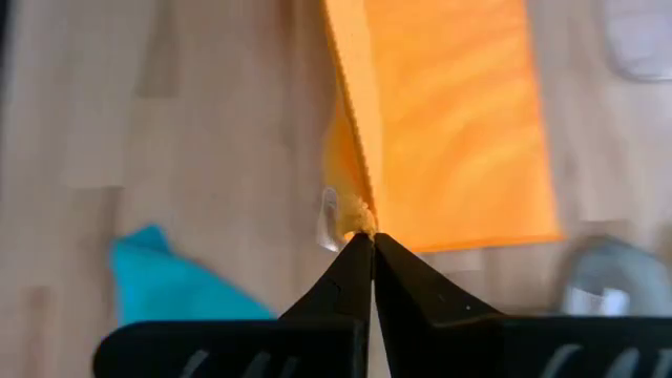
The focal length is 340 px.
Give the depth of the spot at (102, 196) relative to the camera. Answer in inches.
Somewhere near 9.7 inches.
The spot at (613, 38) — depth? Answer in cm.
About 29.1 centimeters.
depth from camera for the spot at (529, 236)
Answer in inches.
I'd say 10.0 inches.
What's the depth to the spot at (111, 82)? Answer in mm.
That's 264 millimeters.
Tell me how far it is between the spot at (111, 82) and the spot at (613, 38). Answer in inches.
16.5 inches
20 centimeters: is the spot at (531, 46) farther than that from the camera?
Yes.
